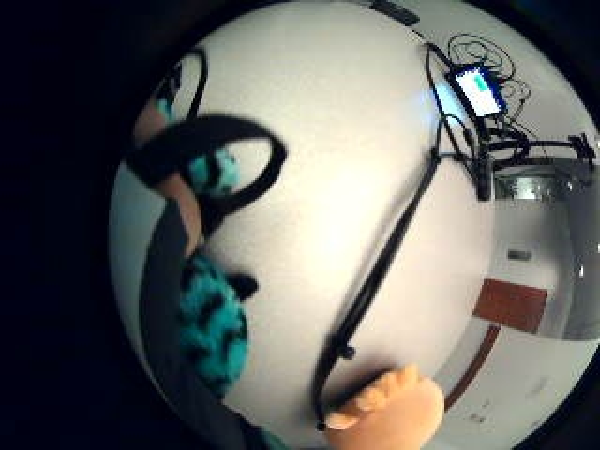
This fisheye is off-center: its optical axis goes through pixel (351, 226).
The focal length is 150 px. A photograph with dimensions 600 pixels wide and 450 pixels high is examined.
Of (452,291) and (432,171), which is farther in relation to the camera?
(452,291)

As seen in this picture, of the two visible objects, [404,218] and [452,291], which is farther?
[452,291]

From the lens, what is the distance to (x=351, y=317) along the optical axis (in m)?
0.083

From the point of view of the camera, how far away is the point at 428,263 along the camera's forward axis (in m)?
0.122

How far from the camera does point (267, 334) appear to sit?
0.060 m

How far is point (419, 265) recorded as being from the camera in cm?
11.6

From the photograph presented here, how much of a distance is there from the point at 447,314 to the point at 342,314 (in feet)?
0.549

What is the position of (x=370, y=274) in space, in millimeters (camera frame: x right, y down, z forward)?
(11, 29, 89)

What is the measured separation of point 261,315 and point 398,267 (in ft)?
0.301

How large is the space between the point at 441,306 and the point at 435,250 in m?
0.081

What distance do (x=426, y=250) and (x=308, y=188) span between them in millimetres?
105

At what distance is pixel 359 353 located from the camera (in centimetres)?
9.3

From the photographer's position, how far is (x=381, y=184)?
0.092 meters

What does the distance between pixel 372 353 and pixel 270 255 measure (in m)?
0.114

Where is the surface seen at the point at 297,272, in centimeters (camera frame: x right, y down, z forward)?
(-2.7, 2.2, 7.0)

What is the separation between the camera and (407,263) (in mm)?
109

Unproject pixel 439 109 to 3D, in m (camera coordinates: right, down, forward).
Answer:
(0.113, -0.151, 0.137)

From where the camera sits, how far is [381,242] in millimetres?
95

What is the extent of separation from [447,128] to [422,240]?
15.3 cm

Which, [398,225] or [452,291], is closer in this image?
[398,225]

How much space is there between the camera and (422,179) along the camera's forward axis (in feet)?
0.366
